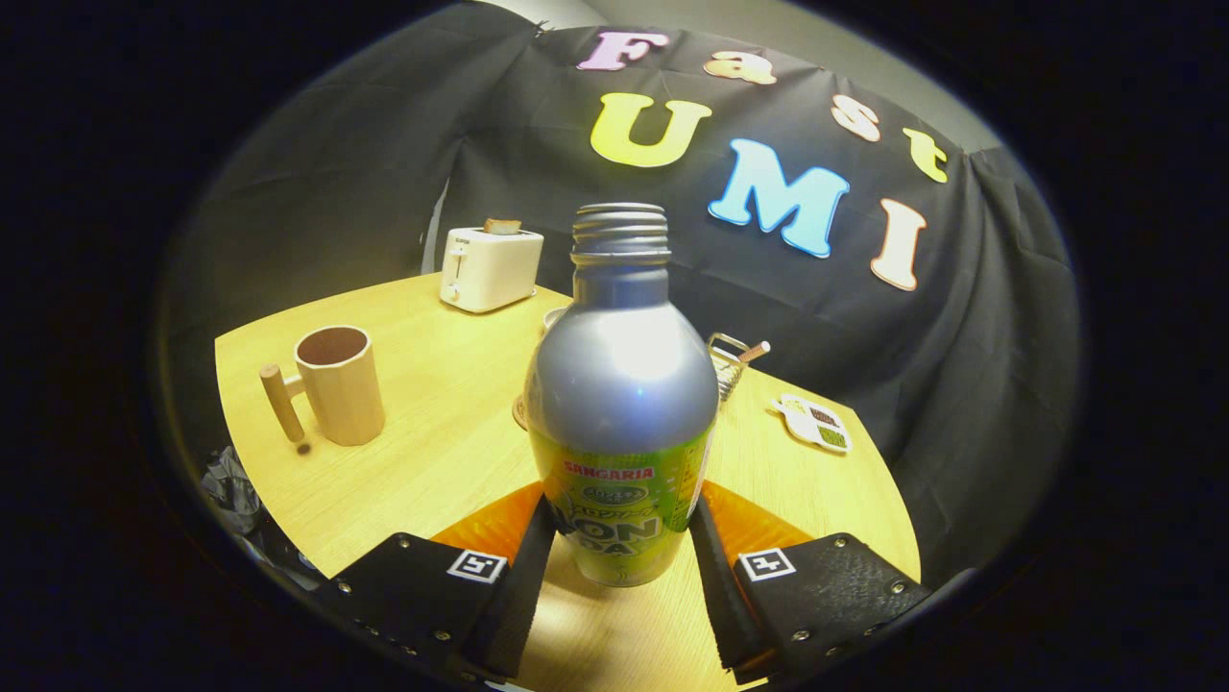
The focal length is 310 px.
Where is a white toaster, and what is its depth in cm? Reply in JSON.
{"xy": [488, 275], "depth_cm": 52.4}
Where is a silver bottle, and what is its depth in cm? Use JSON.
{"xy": [620, 383], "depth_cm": 7.8}
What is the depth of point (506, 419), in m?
0.321
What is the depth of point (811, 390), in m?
0.716
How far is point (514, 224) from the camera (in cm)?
62.5
